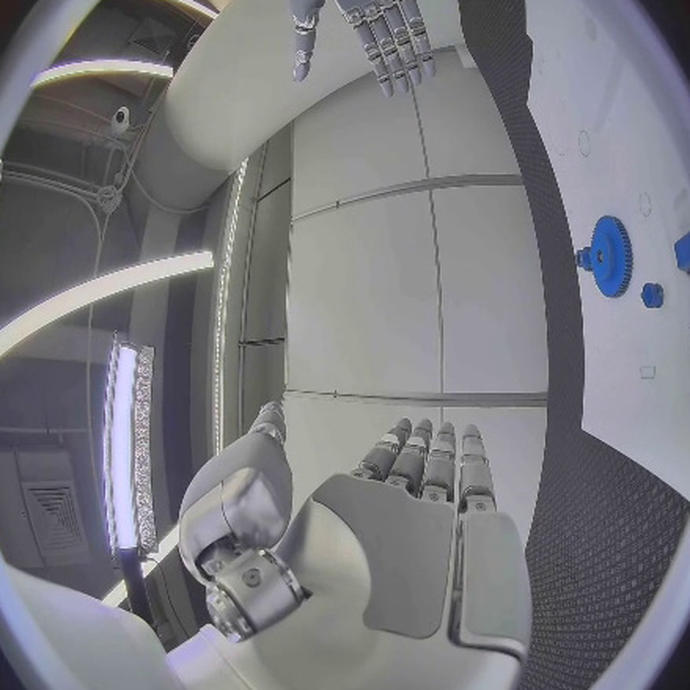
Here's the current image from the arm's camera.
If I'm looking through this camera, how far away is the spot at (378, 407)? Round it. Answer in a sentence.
Looking through the camera, the spot at (378, 407) is about 38 in away.
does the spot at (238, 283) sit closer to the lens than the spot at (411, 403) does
no
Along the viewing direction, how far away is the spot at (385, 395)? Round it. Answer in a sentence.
The spot at (385, 395) is at a depth of 37 in.
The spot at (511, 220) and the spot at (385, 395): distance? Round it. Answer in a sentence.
In the real scene, the spot at (511, 220) and the spot at (385, 395) are separated by 35 in, point to point.
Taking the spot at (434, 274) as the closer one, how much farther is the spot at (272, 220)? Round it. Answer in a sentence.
From the camera, the spot at (272, 220) is more distant than the spot at (434, 274) by 28 in.
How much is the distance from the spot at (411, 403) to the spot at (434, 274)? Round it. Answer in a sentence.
The Euclidean distance from the spot at (411, 403) to the spot at (434, 274) measures 18 in.
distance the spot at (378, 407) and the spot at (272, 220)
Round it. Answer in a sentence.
The Euclidean distance from the spot at (378, 407) to the spot at (272, 220) measures 57 in.
